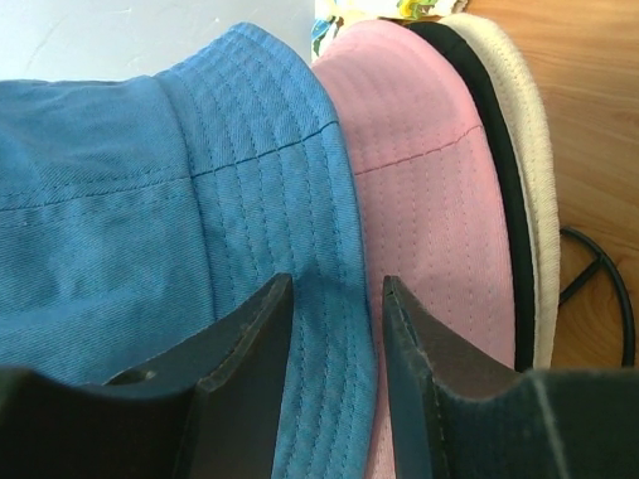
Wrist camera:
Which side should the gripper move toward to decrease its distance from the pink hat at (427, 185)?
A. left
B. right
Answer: B.
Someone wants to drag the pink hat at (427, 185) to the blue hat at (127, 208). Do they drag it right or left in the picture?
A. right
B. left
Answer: B.
